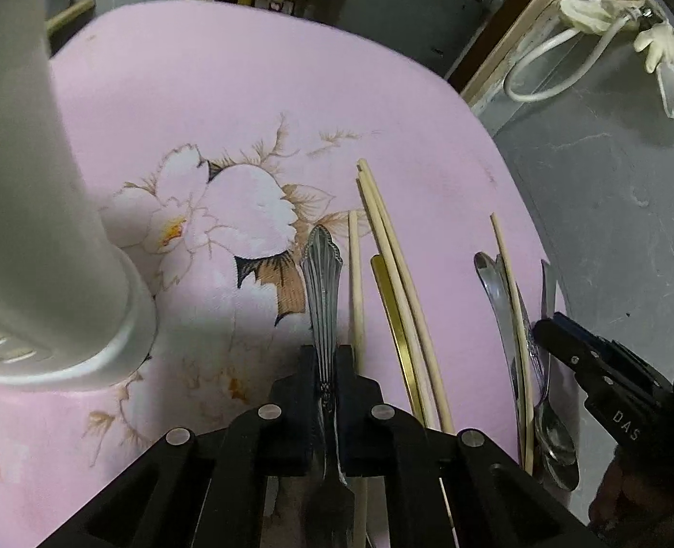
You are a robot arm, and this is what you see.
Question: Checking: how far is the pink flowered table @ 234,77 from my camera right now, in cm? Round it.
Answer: 17

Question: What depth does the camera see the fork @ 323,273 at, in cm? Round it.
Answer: 13

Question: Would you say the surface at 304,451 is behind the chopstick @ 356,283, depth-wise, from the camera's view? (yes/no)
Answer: No.

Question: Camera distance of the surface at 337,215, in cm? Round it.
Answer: 15

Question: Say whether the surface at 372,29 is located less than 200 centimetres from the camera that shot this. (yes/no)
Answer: Yes.

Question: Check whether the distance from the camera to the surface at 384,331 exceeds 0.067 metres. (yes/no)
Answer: Yes.

